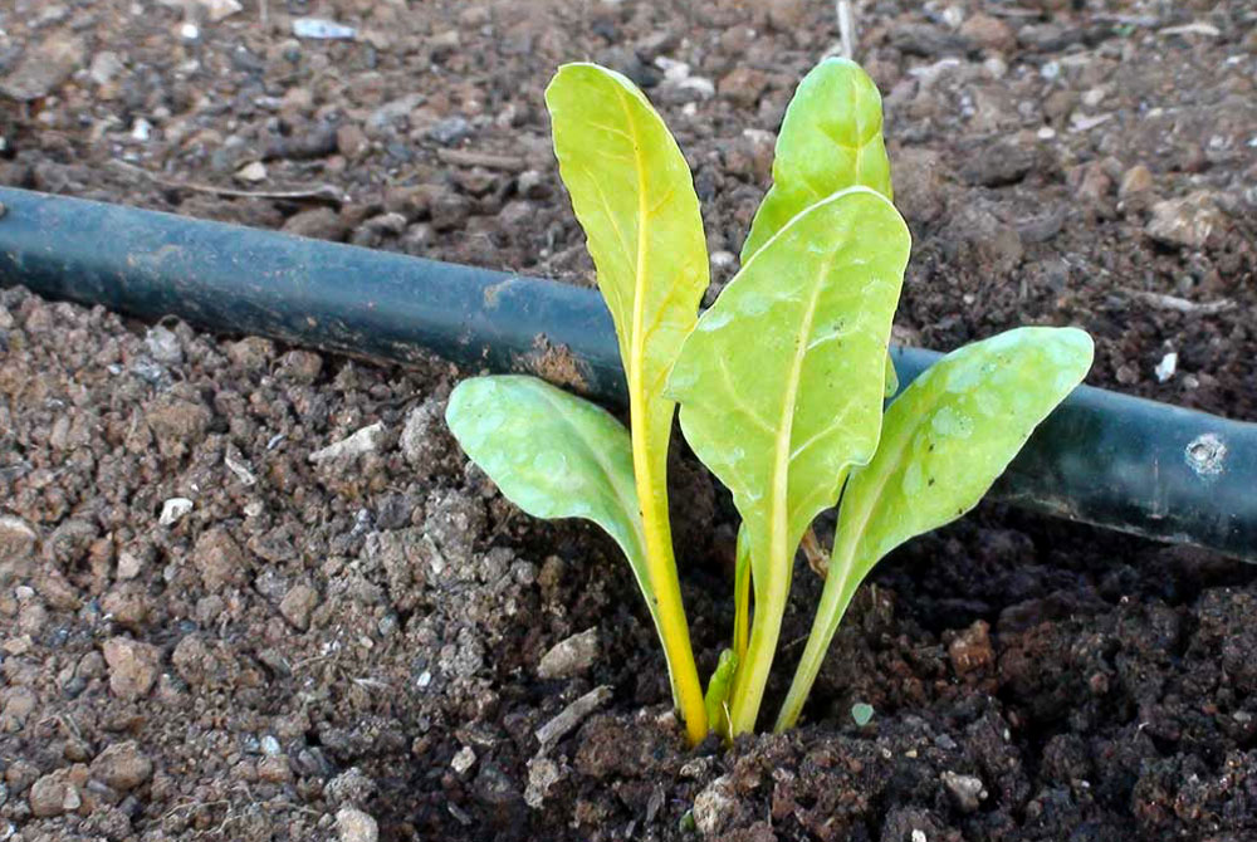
### Pick the farther one: the leaf with water droplet @ (793, 387) or the pebble @ (352, 445).
the pebble

### What is the depth value of the chard seedling @ (758, 376)? Write numbers in words.
twenty-eight centimetres

### Is the gap between the camera and the pale green leaf @ (641, 295) smaller than 70 centimetres?
yes

### Give the depth of point (1251, 245) relative to the camera. Write numbers in words.
forty-one centimetres

### Depth estimate for point (351, 293), please. Write numbers in words.
thirty-eight centimetres

### Between point (1011, 49) and point (1051, 616), which is further from where the shot was taken?
point (1011, 49)

